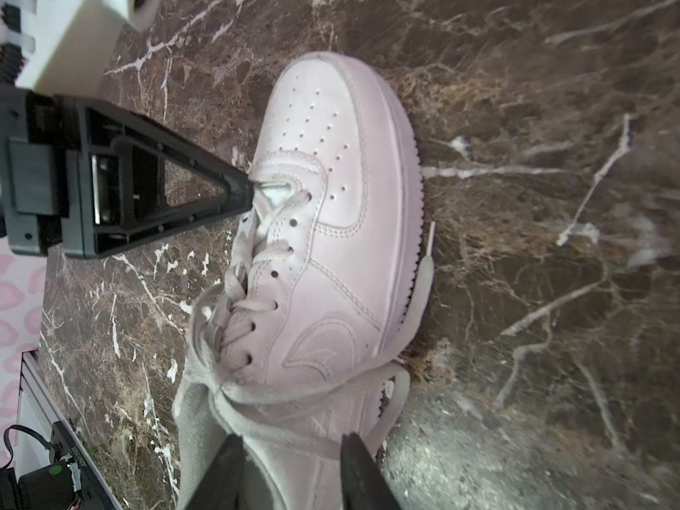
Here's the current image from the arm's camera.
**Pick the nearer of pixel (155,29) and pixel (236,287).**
pixel (236,287)

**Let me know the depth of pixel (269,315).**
153 mm

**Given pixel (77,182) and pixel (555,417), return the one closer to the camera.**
pixel (77,182)

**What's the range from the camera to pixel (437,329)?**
191 mm

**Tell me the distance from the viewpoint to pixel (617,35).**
162 mm

